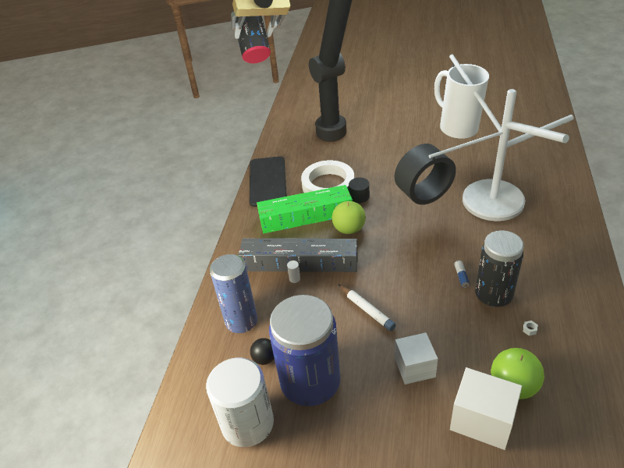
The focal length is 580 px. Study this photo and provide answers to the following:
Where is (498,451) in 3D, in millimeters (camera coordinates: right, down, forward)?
(243, 283, 762)

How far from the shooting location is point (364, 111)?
138.4 centimetres

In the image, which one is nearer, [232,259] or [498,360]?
[498,360]

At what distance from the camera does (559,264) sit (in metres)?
0.989

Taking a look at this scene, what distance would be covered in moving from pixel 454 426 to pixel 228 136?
1888 mm

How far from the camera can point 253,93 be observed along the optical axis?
2.703 meters

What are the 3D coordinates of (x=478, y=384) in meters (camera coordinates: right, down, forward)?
(0.216, 0.196, 0.759)

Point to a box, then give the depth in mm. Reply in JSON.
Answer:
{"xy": [485, 408], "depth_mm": 735}

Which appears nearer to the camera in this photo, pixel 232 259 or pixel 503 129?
pixel 232 259

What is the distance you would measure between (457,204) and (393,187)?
13.2cm

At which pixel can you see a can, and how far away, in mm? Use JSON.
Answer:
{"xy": [234, 292], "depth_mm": 865}

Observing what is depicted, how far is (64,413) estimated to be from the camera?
1.552 m

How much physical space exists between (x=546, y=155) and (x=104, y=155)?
71.97 inches

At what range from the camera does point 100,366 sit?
165.3 cm

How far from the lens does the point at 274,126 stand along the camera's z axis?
1.368 meters

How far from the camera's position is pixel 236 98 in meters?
2.685

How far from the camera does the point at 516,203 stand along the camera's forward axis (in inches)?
42.75

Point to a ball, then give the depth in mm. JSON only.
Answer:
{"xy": [262, 351], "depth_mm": 863}

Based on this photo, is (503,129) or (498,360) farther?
(503,129)

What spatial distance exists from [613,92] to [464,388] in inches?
85.71

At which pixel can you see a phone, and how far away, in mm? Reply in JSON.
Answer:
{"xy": [267, 179], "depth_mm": 1209}
